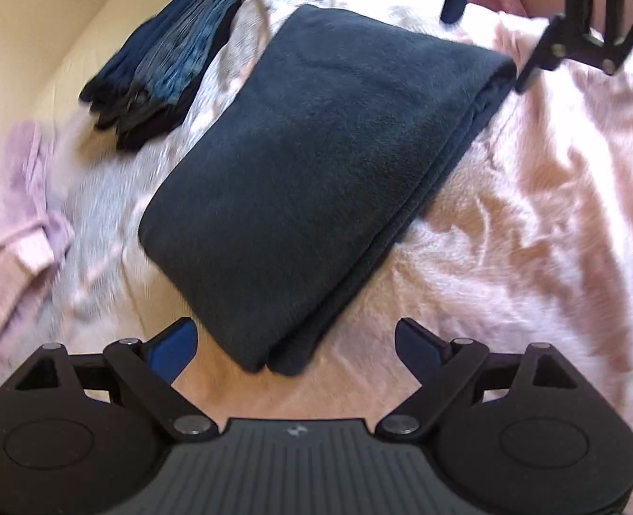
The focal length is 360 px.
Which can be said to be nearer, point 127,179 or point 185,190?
point 185,190

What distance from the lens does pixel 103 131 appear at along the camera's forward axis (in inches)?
21.24

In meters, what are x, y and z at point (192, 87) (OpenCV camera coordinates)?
(-0.191, -0.264, 0.483)

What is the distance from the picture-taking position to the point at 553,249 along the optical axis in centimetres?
16.0

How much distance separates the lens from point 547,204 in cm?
16.9

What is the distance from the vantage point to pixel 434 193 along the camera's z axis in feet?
0.715

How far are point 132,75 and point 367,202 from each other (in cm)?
46.3

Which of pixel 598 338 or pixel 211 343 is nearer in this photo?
pixel 598 338

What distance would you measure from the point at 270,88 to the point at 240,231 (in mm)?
126

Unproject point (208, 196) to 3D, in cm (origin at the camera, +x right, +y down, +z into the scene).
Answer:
(-8.0, -4.5, 25.1)

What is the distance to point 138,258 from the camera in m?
0.386

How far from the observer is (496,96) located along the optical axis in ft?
0.675

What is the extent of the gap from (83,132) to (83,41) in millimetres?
321

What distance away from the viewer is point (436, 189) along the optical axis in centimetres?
21.6

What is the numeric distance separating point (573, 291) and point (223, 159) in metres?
0.249

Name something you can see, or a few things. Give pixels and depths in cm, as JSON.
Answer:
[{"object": "pink bed sheet", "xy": [541, 242], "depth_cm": 16.6}, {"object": "dark blue folded garment", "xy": [317, 181], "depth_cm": 22.3}, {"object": "grey herringbone blanket", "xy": [103, 181], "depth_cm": 54.9}, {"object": "lilac garment", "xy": [3, 228], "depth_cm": 44.7}]

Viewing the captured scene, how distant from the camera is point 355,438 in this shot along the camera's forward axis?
0.062 meters

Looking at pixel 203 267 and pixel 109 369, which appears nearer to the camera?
pixel 109 369
